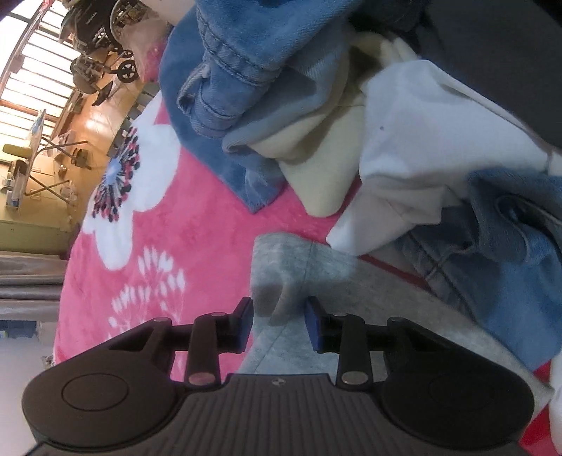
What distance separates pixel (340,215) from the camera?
6.0 inches
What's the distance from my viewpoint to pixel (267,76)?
3.4 inches
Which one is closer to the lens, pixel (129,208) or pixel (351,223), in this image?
Pixel (351,223)
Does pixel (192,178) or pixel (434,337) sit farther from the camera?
Pixel (192,178)
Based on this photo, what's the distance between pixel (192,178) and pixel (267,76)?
5.5 inches
